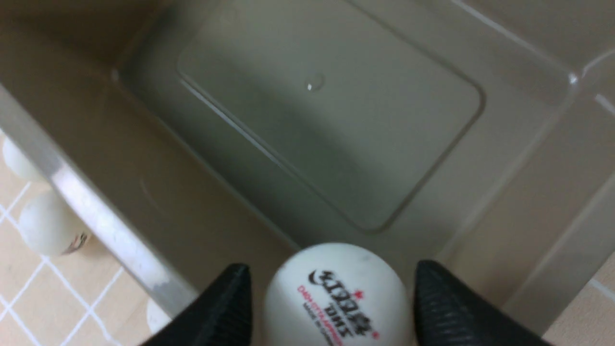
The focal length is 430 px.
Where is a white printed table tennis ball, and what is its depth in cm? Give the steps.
Position in the image: (336, 299)
Edges: (266, 294), (406, 294)
Span in pixels = 406 - 266 = 140 px
Actual span: about 3.4 cm
Distance from the camera = focal length * actual span / span in pixels = 430 * 3.4 / 140 = 10.4 cm
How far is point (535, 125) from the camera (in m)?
0.225
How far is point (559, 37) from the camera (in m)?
0.217
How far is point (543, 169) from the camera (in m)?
0.203
